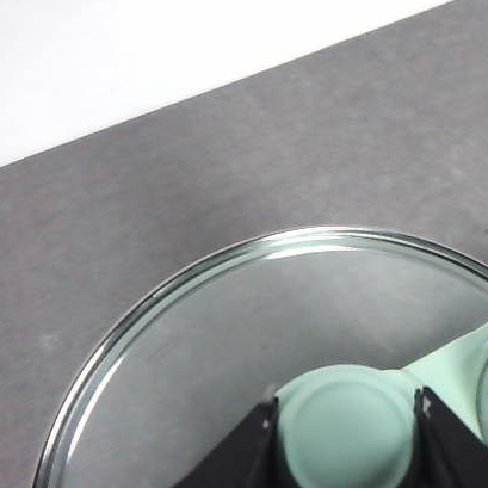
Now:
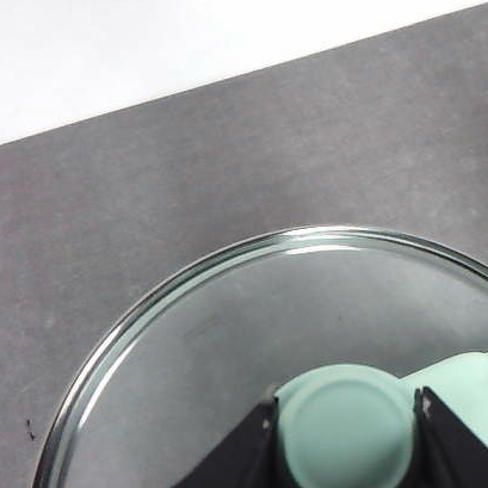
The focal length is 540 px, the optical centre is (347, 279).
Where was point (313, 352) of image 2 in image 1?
[234, 387]
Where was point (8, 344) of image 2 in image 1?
out of view
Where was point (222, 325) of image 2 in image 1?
[134, 370]
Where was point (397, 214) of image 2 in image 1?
hidden
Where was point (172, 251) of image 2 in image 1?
[85, 297]
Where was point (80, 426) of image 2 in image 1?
moved
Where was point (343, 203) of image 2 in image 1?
[260, 232]
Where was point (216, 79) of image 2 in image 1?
[126, 118]
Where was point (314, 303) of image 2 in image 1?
[232, 337]
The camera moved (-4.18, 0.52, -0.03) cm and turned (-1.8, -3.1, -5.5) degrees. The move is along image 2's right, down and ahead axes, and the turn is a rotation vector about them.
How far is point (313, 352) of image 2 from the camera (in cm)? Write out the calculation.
In image 1: (234, 387)
Lens distortion: small
With the camera's turn undone = (234, 387) rotated by (1.8, 3.1, 5.5) degrees = (256, 359)
Shift in x = 256 - 313 = -57 px
Pixels from centre = 256 - 347 = -91 px
Depth = (focal length * move right - pixels from centre * move ahead) / shift = (540 * (-4.18) - (-91) * (-0.03)) / (-57) = (-2257.2 - 2.73) / (-57) = -2259.93 / (-57) = 39.6 cm
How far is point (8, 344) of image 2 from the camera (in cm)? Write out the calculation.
In image 1: out of view, so can't triangulate
Estimated depth ≈ 40.9 cm
